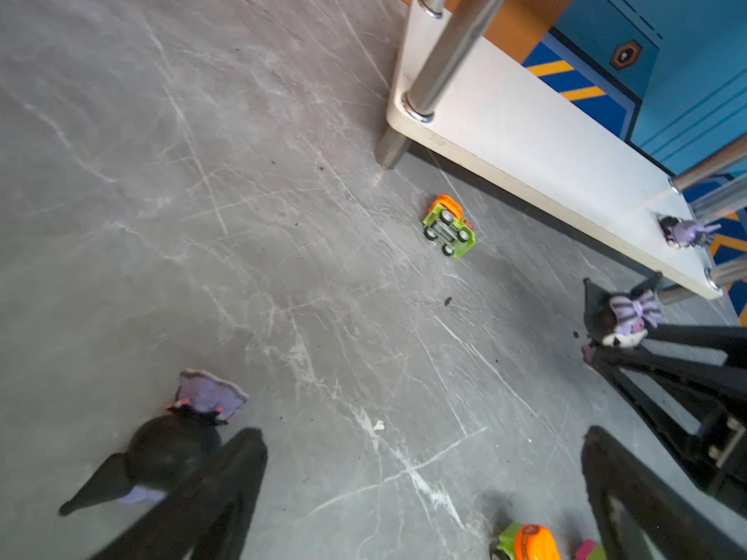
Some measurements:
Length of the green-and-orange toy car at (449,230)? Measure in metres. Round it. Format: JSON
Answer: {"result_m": 0.05}
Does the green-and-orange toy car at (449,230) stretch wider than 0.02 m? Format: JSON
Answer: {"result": true}
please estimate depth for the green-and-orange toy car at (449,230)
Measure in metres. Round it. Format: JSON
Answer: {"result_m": 0.30}
